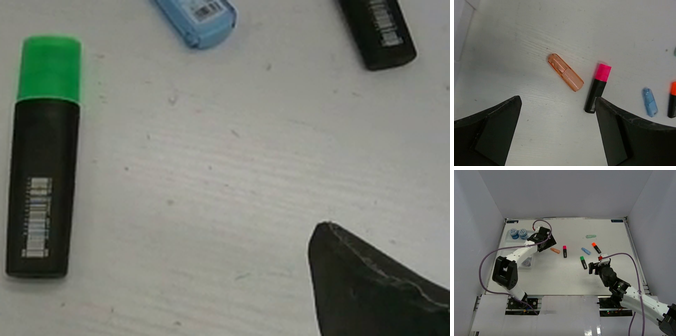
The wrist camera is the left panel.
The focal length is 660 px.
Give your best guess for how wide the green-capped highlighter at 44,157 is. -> Close to 3 centimeters.
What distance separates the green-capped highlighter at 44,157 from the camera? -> It's roughly 26 centimeters from the lens.
